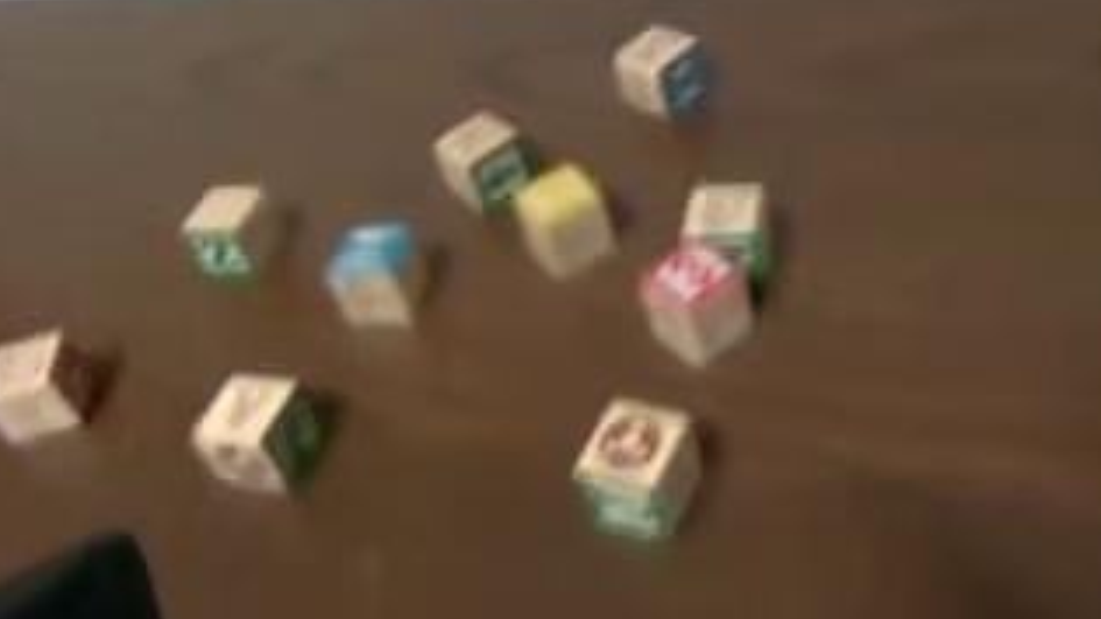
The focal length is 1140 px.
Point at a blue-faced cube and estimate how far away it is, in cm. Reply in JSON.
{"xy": [662, 71], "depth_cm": 53.7}
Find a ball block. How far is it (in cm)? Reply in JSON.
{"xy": [693, 281], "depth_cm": 42.2}
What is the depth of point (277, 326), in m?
0.49
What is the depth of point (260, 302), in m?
0.51
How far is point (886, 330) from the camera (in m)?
0.43
